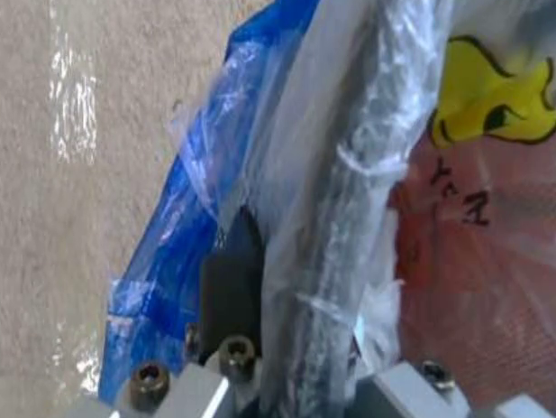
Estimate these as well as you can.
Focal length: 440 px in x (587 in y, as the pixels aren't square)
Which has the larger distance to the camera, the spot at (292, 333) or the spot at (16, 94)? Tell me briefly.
The spot at (16, 94) lies farther out.
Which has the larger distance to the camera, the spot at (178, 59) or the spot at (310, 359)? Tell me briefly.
The spot at (178, 59) lies farther out.
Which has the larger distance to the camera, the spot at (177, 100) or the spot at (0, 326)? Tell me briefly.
The spot at (177, 100) lies farther out.
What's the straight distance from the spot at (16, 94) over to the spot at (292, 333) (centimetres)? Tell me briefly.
That's roughly 34.8 cm.
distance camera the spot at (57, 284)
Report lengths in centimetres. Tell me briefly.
Looks like 36.3 cm.
